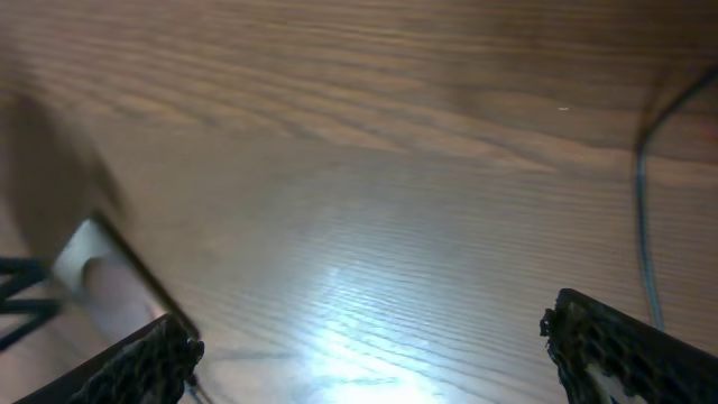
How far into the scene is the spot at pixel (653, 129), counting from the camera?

235 mm.

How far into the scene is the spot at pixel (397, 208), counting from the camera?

278 mm.

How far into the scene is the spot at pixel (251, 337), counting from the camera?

314 mm.

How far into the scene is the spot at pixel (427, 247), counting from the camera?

274 mm.

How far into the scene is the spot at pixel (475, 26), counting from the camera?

258 mm.

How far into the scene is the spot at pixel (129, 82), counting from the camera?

331 mm.

